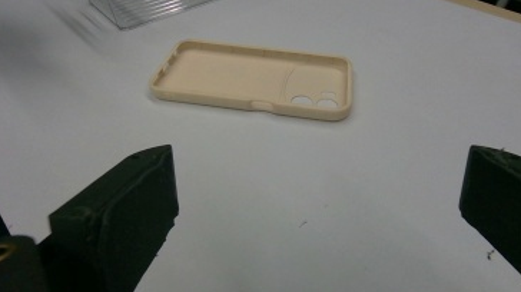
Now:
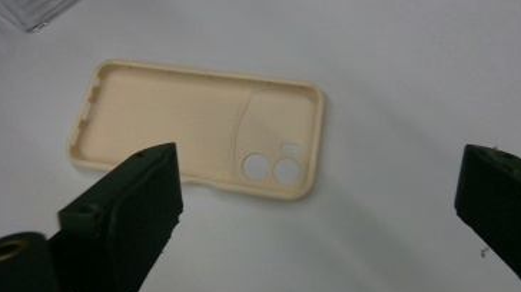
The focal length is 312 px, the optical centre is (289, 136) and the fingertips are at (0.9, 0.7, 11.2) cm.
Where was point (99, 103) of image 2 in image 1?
[175, 65]
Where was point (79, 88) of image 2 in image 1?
[159, 56]
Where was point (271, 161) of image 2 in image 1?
[314, 100]
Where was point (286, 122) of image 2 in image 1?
[324, 80]
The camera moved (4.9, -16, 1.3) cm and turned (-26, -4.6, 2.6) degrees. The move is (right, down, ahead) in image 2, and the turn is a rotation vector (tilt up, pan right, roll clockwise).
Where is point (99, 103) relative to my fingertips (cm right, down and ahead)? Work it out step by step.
Match in image 1: (175, 65)
Lens distortion: small
With the camera's turn undone = (175, 65) rotated by (26, 4.6, -2.6) degrees = (172, -103)
Disparity in y = -103 - 103 = -206 px
Pixels from centre = -103 - 136 = -239 px
Depth = (focal length * move down - pixels from centre * move ahead) / disparity = (312 * (-16) - (-239) * 1.3) / (-206) = (-4992 - (-310.7)) / (-206) = -4681.3 / (-206) = 22.7 cm
Right of the camera ≈ -14.0 cm
Down from the camera ≈ -2.4 cm
From the fingertips = (right, down, depth) - fingertips = (-14.0, -2.4, 22.7) - (0.9, 0.7, 11.2) = (-14.9, -3.1, 11.5) cm
Between the fingers? no
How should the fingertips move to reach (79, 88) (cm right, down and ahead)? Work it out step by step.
Match in image 1: (159, 56)
Lens distortion: small
With the camera's turn undone = (159, 56) rotated by (26, 4.6, -2.6) degrees = (151, -115)
Disparity in y = -115 - 88 = -203 px
Pixels from centre = -115 - 136 = -251 px
Depth = (focal length * move down - pixels from centre * move ahead) / disparity = (312 * (-16) - (-251) * 1.3) / (-203) = (-4992 - (-326.3)) / (-203) = -4665.7 / (-203) = 23.0 cm
Right of the camera ≈ -15.7 cm
Down from the camera ≈ -3.6 cm
From the fingertips = (right, down, depth) - fingertips = (-15.7, -3.6, 23.0) - (0.9, 0.7, 11.2) = (-16.6, -4.3, 11.8) cm
Between the fingers? no
